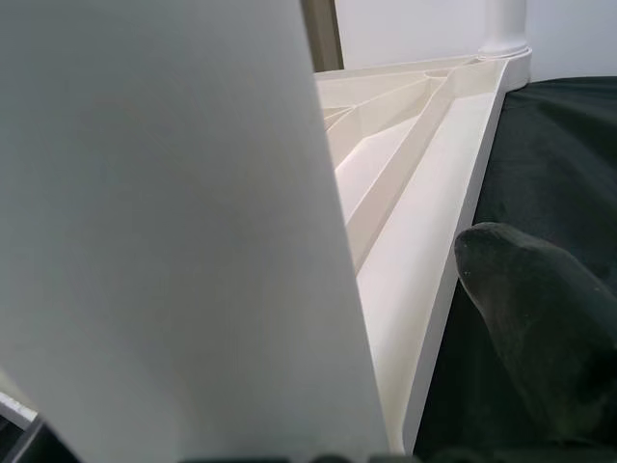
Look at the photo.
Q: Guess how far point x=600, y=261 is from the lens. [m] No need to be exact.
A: 0.19m.
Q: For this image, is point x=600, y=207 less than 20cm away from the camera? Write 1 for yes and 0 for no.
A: 0
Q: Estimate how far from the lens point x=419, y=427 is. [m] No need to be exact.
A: 0.12m.
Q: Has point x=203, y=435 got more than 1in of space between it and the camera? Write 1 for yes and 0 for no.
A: 1
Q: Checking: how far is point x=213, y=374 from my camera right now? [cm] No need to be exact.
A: 6cm.
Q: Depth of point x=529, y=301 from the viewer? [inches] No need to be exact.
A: 3in.
